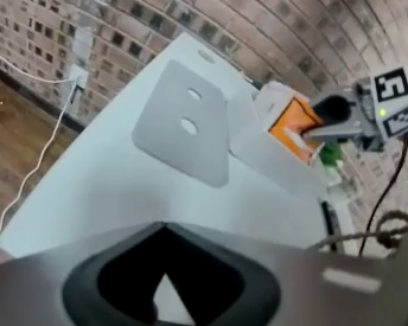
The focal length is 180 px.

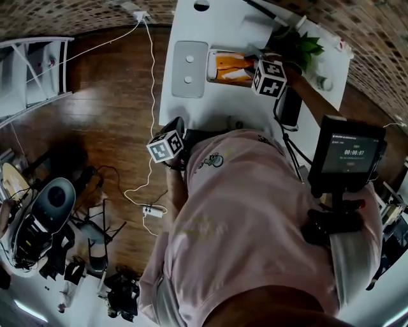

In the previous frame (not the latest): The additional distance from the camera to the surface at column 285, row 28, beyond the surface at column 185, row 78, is 5.7 inches.
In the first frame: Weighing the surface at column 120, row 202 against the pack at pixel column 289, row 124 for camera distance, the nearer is the surface at column 120, row 202.
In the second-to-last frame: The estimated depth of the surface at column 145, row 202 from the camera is 5.6 inches.
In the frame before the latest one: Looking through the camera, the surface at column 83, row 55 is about 19.1 inches away.
